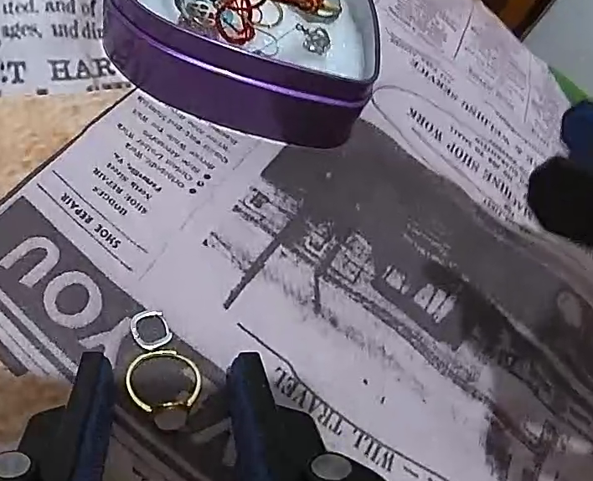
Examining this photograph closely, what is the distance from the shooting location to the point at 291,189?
16.5 cm

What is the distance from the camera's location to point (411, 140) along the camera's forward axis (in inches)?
7.69

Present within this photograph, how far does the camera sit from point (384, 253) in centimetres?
16.1

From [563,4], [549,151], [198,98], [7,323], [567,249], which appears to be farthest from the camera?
[563,4]

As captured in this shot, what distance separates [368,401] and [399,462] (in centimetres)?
1.9

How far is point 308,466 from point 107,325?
0.068m

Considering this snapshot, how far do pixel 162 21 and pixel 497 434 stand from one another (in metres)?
0.162

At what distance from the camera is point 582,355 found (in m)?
0.164

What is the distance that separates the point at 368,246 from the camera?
16.1cm

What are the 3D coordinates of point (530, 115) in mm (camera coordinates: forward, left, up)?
(239, -122, 61)

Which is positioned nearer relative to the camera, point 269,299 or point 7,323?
point 7,323

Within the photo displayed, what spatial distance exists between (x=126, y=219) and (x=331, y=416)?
0.079m

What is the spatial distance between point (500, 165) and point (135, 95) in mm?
148

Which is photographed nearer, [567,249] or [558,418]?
[558,418]

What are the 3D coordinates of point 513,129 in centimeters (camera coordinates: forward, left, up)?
(22.4, -10.4, 5.0)

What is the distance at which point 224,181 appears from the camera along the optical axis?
0.521 feet

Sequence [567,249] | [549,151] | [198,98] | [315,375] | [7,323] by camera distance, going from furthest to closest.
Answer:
1. [549,151]
2. [567,249]
3. [198,98]
4. [315,375]
5. [7,323]

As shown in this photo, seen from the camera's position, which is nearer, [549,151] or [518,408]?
[518,408]

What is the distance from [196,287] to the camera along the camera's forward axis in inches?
5.40

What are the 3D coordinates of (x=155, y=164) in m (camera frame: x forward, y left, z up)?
(0.155, 0.043, 0.024)

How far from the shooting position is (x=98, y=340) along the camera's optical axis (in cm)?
12.1

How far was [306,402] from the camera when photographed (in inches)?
5.10

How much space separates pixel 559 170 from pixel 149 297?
10.6cm
